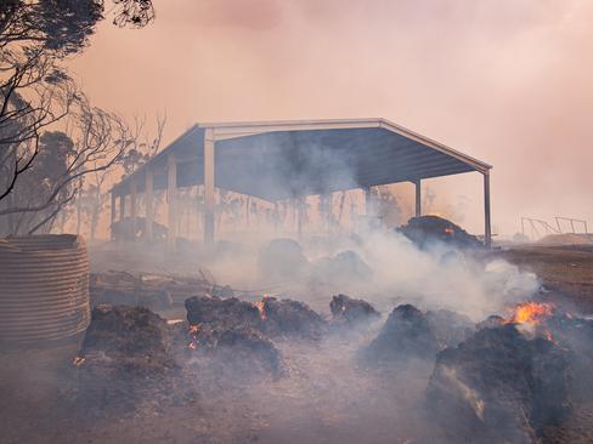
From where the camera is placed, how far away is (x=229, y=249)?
16110 millimetres

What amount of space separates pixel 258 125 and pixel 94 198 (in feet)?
212

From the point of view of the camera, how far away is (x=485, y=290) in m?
10.7

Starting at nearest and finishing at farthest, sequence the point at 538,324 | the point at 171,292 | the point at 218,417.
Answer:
the point at 218,417 → the point at 538,324 → the point at 171,292

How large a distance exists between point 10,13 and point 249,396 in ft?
18.0

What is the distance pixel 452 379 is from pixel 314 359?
6.89 ft

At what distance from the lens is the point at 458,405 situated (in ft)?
12.4

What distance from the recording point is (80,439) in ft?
11.7

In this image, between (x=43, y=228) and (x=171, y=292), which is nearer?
(x=171, y=292)

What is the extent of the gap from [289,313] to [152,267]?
9.74 metres

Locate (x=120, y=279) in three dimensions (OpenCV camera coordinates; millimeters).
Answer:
(-4090, 1348, 9224)

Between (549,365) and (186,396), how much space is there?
13.2 feet

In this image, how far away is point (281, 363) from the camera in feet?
16.7

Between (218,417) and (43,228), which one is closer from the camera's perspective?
(218,417)

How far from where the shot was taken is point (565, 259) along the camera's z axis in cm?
1979

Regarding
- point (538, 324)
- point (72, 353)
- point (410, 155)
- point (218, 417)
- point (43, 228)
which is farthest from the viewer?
point (43, 228)

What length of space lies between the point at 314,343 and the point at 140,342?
2.59 metres

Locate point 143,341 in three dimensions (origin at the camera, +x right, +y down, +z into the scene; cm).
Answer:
(-197, 155, 511)

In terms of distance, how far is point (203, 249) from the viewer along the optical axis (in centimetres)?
1351

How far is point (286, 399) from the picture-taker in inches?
171

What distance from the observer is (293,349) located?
591 cm

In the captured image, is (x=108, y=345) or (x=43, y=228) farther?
(x=43, y=228)

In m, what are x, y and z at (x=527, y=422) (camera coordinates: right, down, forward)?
(2.23, 1.93, 3.59)
